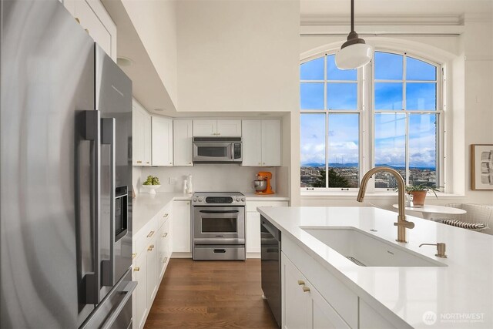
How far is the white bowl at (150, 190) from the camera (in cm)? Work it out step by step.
Edges: (141, 185), (160, 185)
Physical size ≈ 29.0 cm
Size in pixels = 160 - 141 = 19 px
Focal length ≈ 270 px
Distance from the camera = focal length · physical size / size in pixels = 270 · 29.0 / 19 = 412.1 cm
